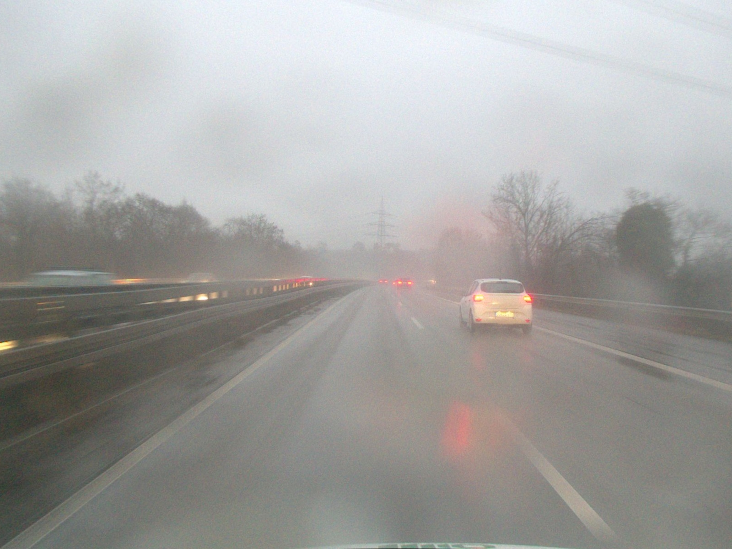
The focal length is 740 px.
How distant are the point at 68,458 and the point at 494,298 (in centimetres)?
1434

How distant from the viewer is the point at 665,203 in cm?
3503

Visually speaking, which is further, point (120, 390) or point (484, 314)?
point (484, 314)

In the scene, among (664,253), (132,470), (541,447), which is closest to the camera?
(132,470)

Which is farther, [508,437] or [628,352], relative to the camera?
[628,352]

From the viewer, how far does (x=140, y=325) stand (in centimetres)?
1363

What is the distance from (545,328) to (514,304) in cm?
99

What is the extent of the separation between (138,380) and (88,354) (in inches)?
67.7

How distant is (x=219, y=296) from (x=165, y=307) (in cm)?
541

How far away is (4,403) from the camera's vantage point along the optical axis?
23.4 feet

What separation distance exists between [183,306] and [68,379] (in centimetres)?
796

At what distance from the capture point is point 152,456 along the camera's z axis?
20.8 feet

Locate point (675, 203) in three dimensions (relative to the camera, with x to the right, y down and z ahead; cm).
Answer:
(1537, -336, 3606)

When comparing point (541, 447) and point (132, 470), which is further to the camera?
point (541, 447)

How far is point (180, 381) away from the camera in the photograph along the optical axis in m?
10.7

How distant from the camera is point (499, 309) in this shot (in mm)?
19230

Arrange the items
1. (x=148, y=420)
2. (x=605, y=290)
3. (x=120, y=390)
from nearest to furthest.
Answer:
(x=148, y=420) → (x=120, y=390) → (x=605, y=290)

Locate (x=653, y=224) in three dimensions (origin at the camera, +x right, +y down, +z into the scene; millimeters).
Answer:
(14020, -2302, 35355)

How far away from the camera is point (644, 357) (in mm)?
14356

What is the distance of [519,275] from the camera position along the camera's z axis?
63.2 feet

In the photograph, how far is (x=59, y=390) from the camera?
7.95 meters

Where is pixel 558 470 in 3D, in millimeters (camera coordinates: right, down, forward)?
(1557, 1510, 5909)

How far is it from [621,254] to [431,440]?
3304 centimetres
